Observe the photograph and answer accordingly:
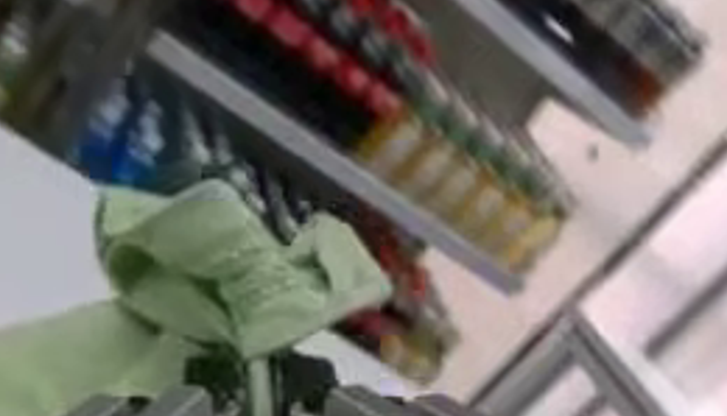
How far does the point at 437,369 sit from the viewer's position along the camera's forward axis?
1.784 m

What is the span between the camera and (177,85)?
1.617 m

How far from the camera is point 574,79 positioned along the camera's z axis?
161.8cm

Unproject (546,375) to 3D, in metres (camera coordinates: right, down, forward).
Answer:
(0.299, 0.280, 1.649)

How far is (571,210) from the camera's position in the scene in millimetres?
1758

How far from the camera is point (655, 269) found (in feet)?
8.837

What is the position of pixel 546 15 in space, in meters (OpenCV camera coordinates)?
(0.307, -0.334, 1.633)

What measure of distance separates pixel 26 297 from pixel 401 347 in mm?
1340

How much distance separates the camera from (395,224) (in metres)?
1.879

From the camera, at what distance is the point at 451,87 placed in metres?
1.713

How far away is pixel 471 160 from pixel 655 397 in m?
0.471

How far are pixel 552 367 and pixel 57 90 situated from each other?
37.16 inches

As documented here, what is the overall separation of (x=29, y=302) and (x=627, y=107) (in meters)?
1.472

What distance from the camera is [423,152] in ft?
5.257

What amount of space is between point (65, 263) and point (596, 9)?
130.0cm

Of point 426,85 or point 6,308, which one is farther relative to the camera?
point 426,85

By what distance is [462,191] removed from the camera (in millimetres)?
1664

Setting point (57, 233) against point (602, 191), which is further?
point (602, 191)

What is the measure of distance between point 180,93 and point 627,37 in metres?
0.784

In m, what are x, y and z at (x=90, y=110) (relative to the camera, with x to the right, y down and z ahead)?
(-0.384, -0.137, 1.247)
